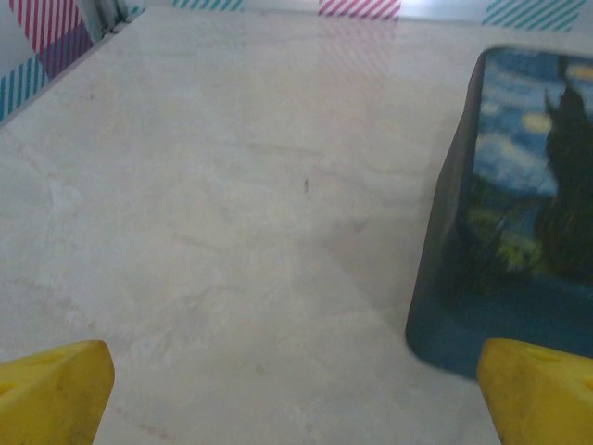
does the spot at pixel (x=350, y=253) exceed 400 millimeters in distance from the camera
Nope.
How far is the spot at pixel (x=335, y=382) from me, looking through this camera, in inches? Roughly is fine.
Maybe 6 inches.
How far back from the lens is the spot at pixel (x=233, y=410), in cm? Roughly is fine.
Somewhere near 14 centimeters.
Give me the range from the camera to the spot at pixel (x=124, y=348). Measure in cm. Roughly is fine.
Somewhere near 15 centimeters.
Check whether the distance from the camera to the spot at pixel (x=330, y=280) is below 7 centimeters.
Nope.
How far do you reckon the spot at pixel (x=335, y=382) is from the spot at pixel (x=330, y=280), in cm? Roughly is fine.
5 centimeters or so.
